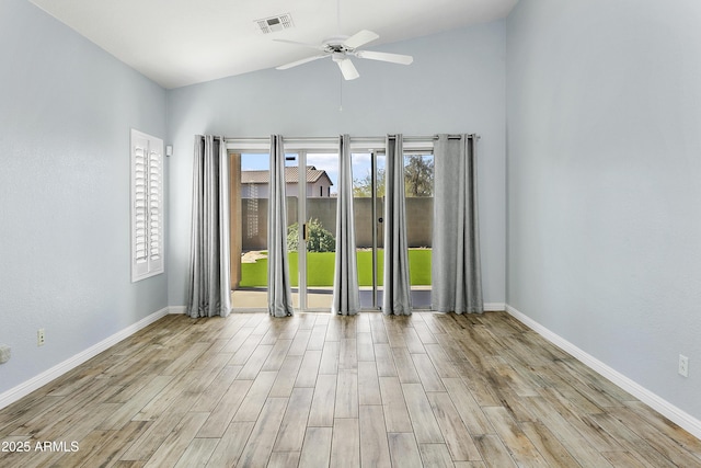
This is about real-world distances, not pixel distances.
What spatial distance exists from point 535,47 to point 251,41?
298 centimetres

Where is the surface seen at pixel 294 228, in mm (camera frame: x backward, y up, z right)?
(-5496, 71, -731)

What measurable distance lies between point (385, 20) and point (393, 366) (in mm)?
3562

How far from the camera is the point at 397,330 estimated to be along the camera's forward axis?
4.59 m

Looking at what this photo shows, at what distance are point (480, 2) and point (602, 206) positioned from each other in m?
2.75

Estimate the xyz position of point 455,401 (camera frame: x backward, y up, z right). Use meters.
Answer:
(-2.85, -1.13, 0.70)

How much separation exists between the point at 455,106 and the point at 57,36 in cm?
413

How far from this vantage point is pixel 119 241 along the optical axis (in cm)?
422

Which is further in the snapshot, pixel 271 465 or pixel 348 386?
pixel 348 386

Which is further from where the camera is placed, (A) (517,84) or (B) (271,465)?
(A) (517,84)

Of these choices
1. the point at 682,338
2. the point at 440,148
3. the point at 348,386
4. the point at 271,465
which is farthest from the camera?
the point at 440,148

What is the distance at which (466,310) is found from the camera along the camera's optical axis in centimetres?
528

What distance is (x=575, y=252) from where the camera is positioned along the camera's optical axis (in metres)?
3.73

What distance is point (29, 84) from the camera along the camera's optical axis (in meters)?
3.00

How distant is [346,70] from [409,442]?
2.83 m

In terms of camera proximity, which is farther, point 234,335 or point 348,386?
point 234,335

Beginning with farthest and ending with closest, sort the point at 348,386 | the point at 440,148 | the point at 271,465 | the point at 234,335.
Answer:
1. the point at 440,148
2. the point at 234,335
3. the point at 348,386
4. the point at 271,465

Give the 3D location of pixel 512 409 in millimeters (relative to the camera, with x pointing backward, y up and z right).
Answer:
(-2727, -1127, 1039)

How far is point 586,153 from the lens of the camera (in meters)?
3.55

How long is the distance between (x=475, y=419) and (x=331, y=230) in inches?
130

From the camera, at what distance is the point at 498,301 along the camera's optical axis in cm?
539

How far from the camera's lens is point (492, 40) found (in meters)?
5.31

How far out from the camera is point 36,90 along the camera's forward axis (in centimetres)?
307
